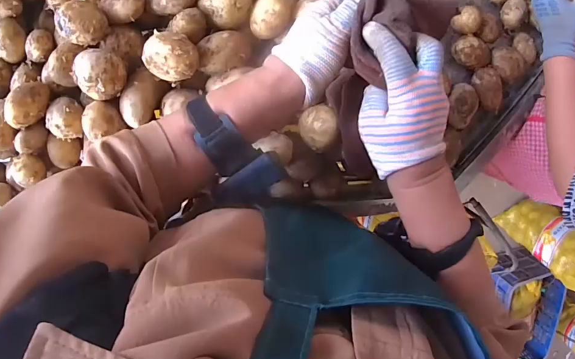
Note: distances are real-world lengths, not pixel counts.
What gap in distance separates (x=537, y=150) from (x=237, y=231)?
574 millimetres

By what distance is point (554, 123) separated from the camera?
0.42 meters

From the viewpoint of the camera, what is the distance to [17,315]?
0.13 m

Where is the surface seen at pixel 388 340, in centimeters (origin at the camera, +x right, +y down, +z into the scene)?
(5.4, 8.7, 18.3)

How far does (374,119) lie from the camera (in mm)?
316

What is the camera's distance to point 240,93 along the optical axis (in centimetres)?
31.4

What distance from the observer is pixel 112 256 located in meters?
0.21

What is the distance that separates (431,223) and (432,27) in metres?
0.20

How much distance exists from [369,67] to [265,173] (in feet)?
0.43

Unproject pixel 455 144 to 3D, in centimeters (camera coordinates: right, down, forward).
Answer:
(26.6, -5.1, 54.8)

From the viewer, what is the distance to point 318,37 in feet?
0.99

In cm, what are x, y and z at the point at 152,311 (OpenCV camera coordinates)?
(-6.0, 6.0, 15.3)

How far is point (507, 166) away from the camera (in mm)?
636

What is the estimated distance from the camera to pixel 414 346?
180mm

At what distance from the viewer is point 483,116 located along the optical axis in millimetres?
583
